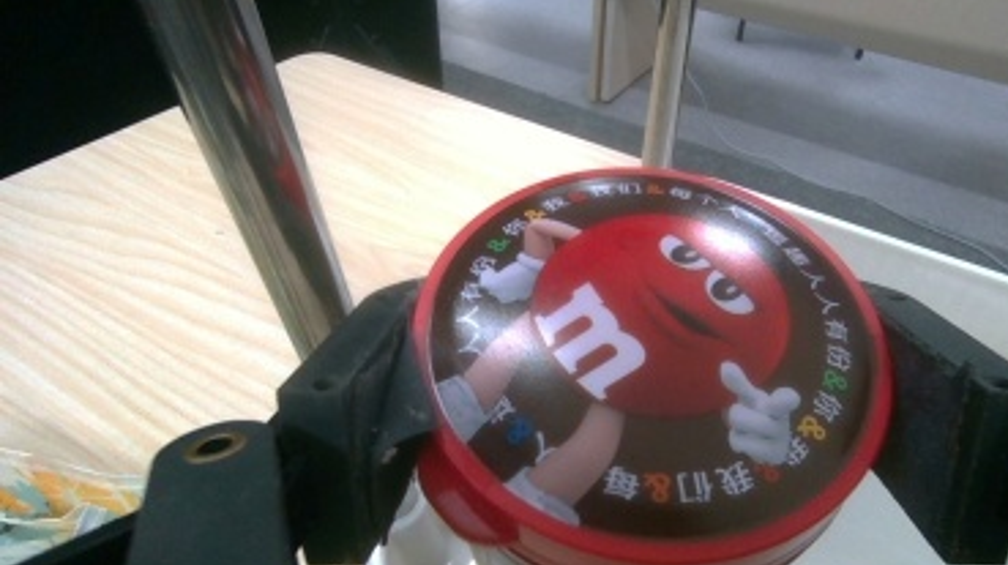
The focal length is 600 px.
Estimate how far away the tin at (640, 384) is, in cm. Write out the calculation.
True size ~ 6.0 cm
Opposite edges: (430, 384), (889, 384)
Size in pixels = 889 - 430 = 459 px
Distance = focal length * true size / size in pixels = 600 * 6.0 / 459 = 7.8 cm
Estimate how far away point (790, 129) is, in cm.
173.0
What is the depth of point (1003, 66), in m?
1.277
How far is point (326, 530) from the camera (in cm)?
6.8
